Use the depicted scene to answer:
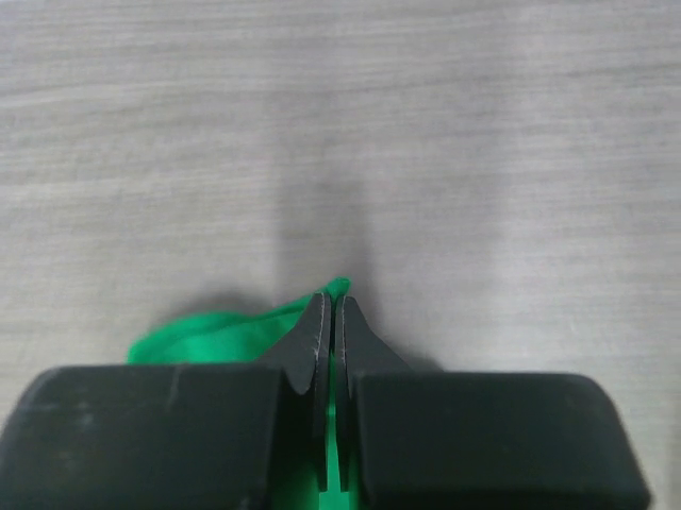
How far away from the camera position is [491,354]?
0.15 meters

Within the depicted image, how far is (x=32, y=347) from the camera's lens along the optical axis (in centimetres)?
16.8

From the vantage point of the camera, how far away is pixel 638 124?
0.480 ft

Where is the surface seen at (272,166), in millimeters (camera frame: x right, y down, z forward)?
(-26, -33, 157)

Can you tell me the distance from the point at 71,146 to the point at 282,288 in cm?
10.1

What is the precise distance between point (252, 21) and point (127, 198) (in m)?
0.08

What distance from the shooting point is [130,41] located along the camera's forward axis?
158mm

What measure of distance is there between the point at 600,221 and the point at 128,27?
191mm

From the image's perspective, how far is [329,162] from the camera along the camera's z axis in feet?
0.51

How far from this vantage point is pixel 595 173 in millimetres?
148

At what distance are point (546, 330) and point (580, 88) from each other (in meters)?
0.09

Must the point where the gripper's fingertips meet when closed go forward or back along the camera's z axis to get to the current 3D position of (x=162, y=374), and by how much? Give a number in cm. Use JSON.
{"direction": "back", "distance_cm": 11.5}

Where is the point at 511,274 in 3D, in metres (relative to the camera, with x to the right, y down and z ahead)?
(0.062, 0.007, 0.152)

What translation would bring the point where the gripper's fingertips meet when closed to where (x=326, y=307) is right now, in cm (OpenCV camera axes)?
(-0.2, -0.2, -2.1)

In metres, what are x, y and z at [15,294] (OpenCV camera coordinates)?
(-0.133, 0.016, 0.168)

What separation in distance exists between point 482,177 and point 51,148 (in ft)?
0.55

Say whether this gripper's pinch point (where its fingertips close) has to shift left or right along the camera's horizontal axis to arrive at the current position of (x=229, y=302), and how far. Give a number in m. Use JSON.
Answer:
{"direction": "left", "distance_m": 0.041}

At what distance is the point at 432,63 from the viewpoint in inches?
5.93

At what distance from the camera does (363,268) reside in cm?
15.6

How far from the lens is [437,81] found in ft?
0.49

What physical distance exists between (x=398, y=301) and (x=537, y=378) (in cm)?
12.1

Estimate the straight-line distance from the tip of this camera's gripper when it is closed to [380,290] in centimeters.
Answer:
1.9
